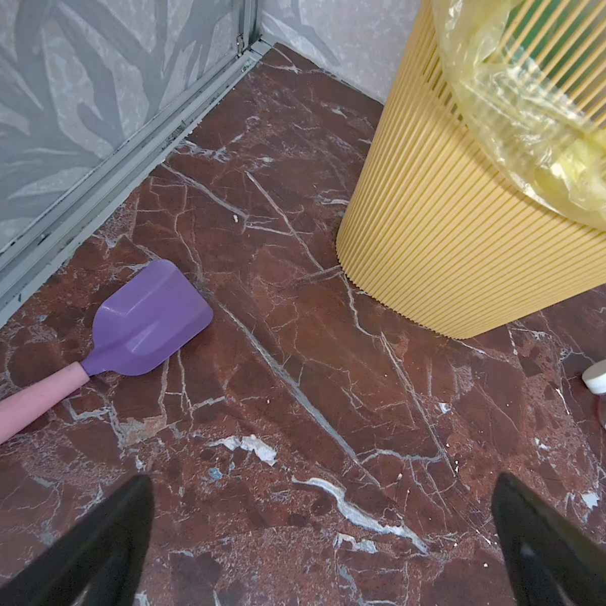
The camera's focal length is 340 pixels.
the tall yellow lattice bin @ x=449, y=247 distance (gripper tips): 0.199 meters
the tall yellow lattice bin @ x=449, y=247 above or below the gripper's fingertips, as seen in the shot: above
